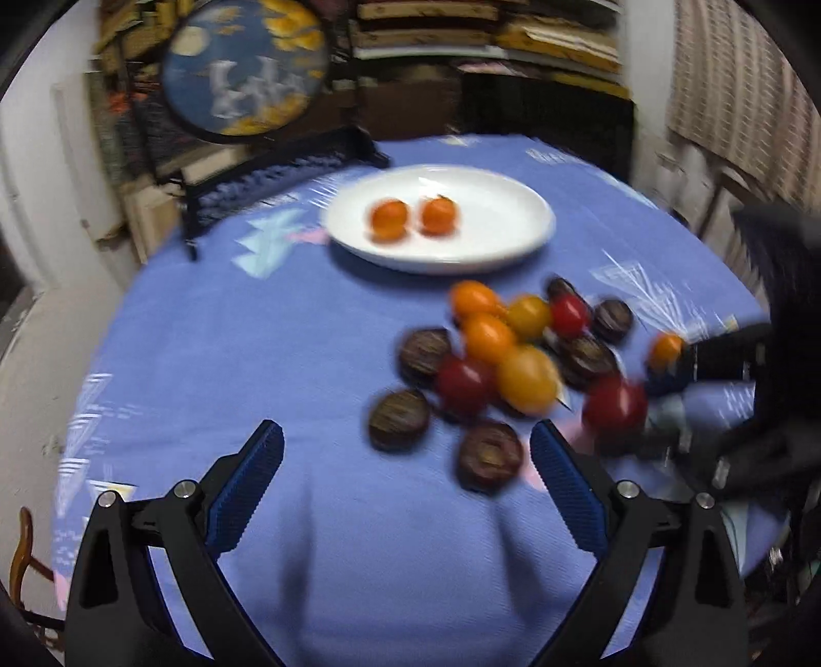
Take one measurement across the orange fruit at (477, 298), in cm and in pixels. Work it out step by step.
True span ≈ 3.6 cm
Endpoints: (451, 302), (498, 296)
Apparent span = √((498 − 451)² + (302 − 296)²) = 47 px
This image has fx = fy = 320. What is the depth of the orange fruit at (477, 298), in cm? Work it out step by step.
Depth = focal length × true span ÷ apparent span = 320 × 3.6 ÷ 47 = 24.5 cm
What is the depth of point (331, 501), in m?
0.16
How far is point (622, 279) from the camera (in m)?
0.27
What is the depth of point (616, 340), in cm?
21.5
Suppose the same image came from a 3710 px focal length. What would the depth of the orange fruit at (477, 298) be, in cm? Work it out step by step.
Depth = focal length × true span ÷ apparent span = 3710 × 3.6 ÷ 47 = 284.2 cm
